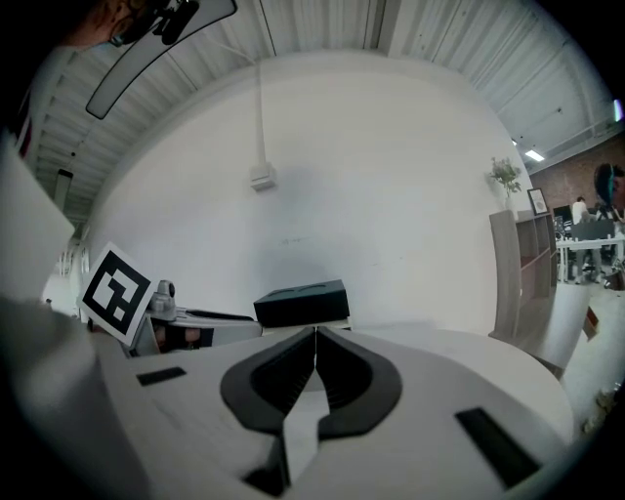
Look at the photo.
The straight-line distance between the lid at column 303, row 301 and point column 221, row 225 is 46.5 cm.
The range offset of point column 386, row 193 beyond the lid at column 303, row 301 is 14.4 cm.
distance from point column 378, row 262 to point column 386, row 193 is roughly 25.2 cm
The direct distance between point column 210, row 131 and point column 222, row 273 works out to 78.1 cm.
Point column 364, row 268 appears at a camera distance of 48.6 cm.
The depth of point column 221, row 225 is 54.2 cm.
